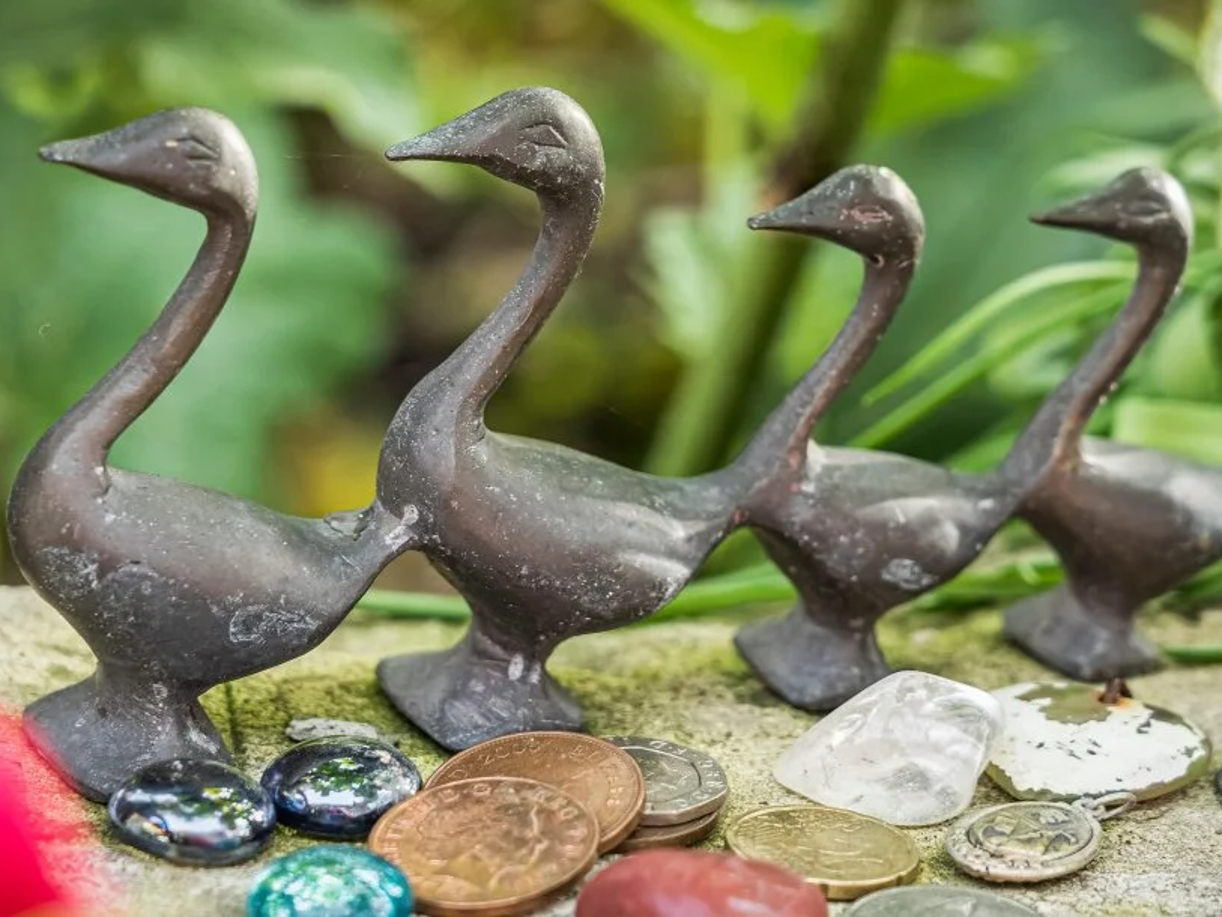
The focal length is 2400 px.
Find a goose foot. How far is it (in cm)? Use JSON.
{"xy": [477, 693], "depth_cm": 29.8}
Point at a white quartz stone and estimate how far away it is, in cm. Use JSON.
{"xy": [896, 750], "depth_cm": 29.2}
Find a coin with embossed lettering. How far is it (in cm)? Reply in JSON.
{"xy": [564, 771], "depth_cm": 28.4}
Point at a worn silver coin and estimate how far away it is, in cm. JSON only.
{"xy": [937, 904], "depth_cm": 26.6}
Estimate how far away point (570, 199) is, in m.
0.28
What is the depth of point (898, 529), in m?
0.31
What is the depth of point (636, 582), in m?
0.29
